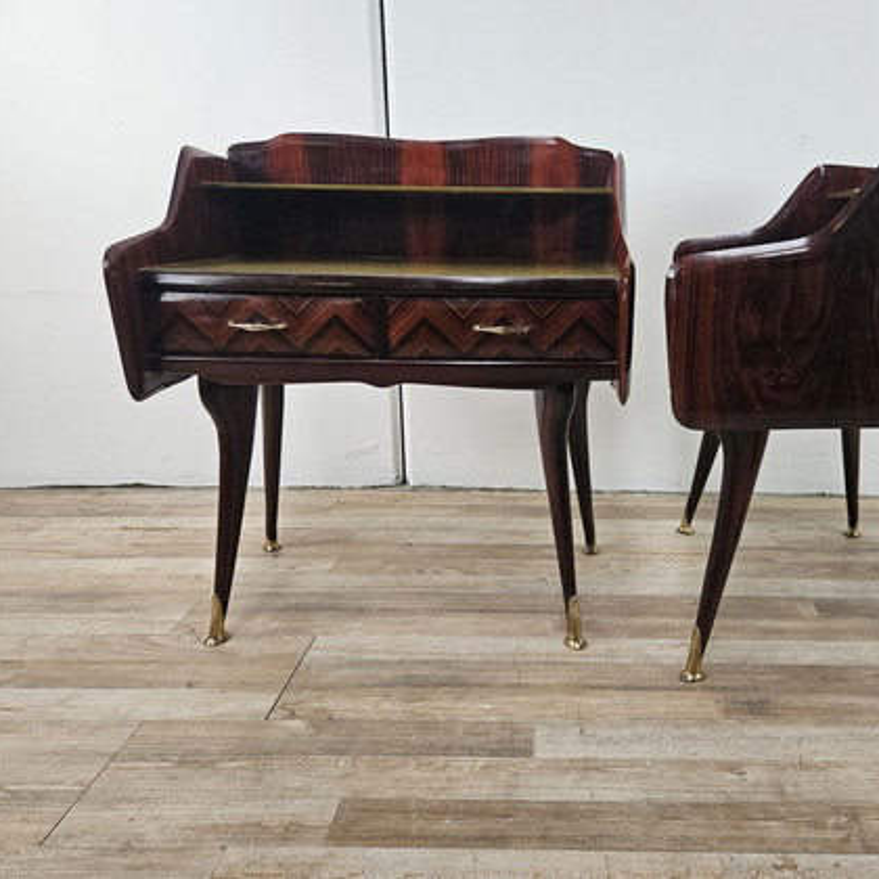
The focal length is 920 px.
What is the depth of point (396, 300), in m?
1.004
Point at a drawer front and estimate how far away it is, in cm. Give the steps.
Location: (501, 329)
Opposite edges: (388, 327), (614, 329)
Size in pixels = sqrt((614 - 388)^2 + (329 - 327)^2) = 226 px
Physical size ≈ 24.7 cm
Distance = focal length * physical size / size in pixels = 920 * 24.7 / 226 = 100.5 cm
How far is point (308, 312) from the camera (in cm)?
100.2
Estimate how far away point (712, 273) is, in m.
0.876
